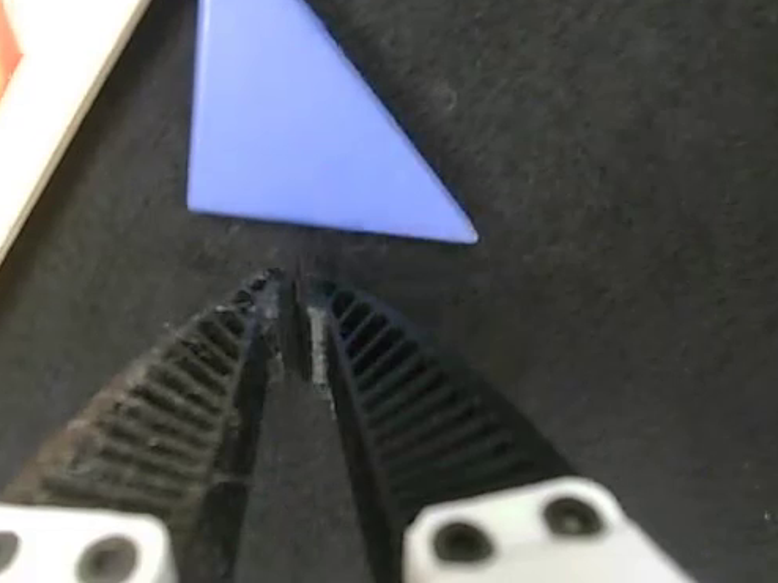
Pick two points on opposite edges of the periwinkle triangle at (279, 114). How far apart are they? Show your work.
Real size ≈ 3.6 cm
Edge pixels: (188, 184), (350, 61)
Size in pixels = √((350 − 188)² + (184 − 61)²) = 203 px
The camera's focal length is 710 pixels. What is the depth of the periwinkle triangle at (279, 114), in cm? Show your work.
Depth = focal length × real size ÷ size in pixels = 710 × 3.6 ÷ 203 = 12.6 cm
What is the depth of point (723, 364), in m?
0.150
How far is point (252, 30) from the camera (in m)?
0.118
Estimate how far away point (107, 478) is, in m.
0.084
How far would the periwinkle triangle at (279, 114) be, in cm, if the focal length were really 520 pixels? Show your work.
Depth = focal length × real size ÷ size in pixels = 520 × 3.6 ÷ 203 = 9.2 cm
